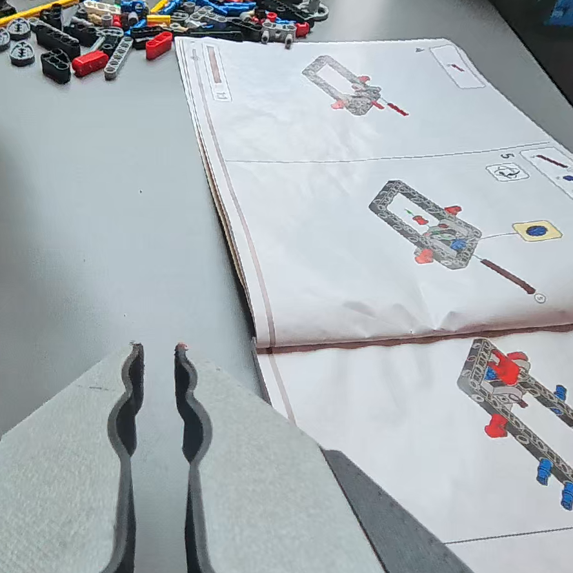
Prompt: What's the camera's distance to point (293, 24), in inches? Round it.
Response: 16 inches

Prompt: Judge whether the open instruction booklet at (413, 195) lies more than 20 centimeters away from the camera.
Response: yes

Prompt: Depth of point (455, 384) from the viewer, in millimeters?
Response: 222 millimeters

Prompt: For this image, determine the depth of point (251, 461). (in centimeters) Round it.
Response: 9 centimeters

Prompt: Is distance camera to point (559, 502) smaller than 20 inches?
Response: yes

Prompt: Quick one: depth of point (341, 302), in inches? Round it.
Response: 9 inches

